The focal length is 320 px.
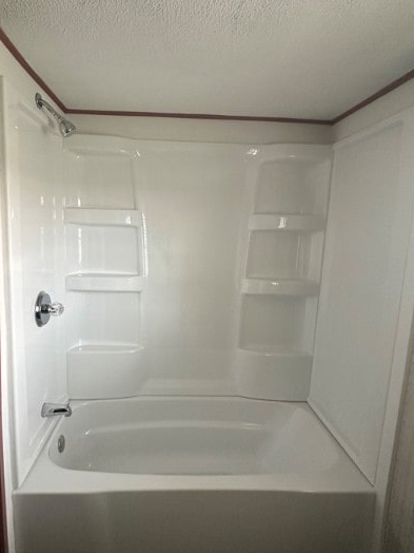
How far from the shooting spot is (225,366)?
209cm

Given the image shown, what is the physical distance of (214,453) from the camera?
2.03m

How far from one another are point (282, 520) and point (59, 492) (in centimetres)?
88

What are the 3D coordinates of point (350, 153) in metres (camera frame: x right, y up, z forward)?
(0.73, 0.64, 1.69)

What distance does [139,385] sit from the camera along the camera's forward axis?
2.01 m

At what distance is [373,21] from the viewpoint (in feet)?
3.10

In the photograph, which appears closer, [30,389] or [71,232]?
[30,389]

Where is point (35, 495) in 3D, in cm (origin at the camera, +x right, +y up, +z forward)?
(-66, -83, 117)

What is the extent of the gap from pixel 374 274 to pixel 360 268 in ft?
0.36

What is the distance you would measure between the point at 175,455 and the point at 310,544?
2.99 ft

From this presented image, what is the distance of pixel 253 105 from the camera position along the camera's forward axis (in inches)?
63.9

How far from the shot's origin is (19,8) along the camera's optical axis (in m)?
0.84

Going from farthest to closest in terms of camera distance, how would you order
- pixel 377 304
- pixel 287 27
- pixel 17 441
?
pixel 377 304
pixel 17 441
pixel 287 27

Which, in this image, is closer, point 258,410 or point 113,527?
point 113,527

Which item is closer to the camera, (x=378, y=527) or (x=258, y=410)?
(x=378, y=527)

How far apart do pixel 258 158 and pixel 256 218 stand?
1.15ft

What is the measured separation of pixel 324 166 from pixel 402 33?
0.87 m

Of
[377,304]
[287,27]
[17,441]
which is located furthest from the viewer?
[377,304]

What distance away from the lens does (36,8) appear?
0.84 metres

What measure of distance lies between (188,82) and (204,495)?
66.8 inches

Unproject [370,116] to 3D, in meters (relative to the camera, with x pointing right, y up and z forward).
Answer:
(0.75, 0.74, 1.52)

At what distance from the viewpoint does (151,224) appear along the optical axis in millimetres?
1897

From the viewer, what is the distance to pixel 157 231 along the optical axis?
75.2 inches
